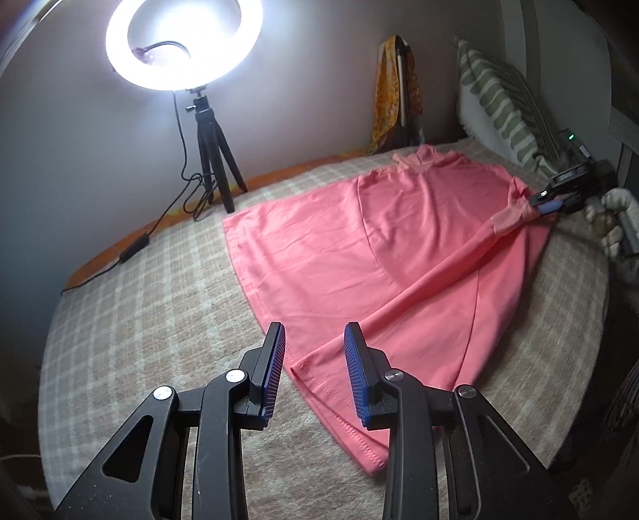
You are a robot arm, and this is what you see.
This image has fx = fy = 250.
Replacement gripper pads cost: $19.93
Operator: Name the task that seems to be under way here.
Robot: Folding a pink garment
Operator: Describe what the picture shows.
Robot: Seen from above a black two-jawed gripper, a pink garment lies on a checked cloth surface while another gripper holds it at the right, with a glowing ring light and a striped pillow behind.
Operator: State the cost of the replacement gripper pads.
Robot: The replacement gripper pads cost $19.93.
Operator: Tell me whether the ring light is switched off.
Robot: No, the ring light is on.
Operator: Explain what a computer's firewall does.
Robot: A firewall monitors network traffic and blocks connections that its rules don't allow.
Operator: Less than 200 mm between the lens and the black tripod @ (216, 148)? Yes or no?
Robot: no
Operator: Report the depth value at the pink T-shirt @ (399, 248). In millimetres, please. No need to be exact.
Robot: 274
